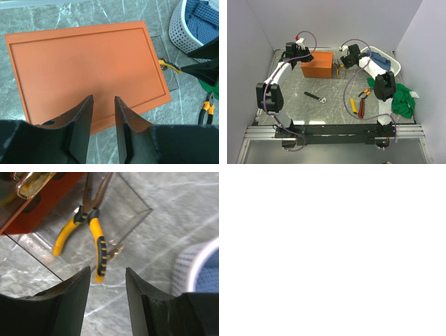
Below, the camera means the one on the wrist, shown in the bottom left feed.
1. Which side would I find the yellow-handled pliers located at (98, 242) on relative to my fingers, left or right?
Left!
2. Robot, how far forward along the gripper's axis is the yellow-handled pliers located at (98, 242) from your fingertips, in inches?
1.5 inches or so.
